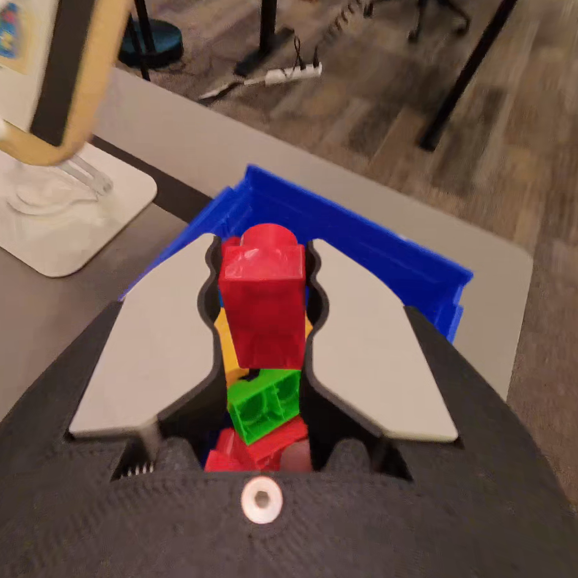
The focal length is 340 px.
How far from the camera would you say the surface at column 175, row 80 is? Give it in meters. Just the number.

1.666

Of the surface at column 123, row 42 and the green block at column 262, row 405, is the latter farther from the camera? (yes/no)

no

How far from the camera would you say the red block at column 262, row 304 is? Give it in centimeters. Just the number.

13.3

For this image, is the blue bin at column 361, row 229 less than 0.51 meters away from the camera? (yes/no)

yes

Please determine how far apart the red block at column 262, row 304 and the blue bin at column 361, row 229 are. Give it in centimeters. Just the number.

19.0

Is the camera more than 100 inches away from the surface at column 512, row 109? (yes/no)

no

